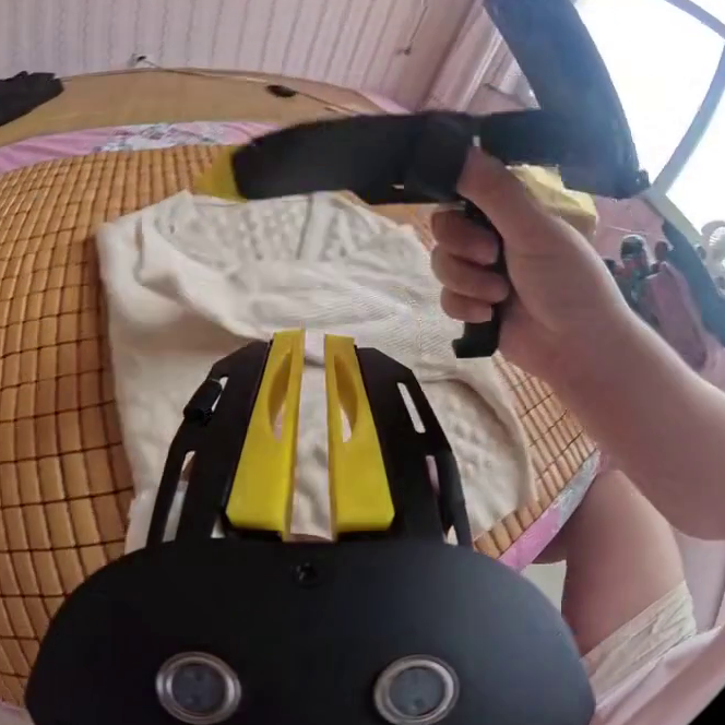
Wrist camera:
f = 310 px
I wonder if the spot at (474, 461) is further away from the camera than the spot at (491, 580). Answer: Yes.
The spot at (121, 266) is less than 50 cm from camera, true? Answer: Yes.
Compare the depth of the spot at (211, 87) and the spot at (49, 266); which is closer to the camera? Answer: The spot at (49, 266).
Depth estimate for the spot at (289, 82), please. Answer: 106.5 cm.
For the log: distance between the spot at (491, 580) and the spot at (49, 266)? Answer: 48.2 cm.
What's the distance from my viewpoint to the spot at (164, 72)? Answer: 75.6 cm.
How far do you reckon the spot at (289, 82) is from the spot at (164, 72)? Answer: 61.1 cm.
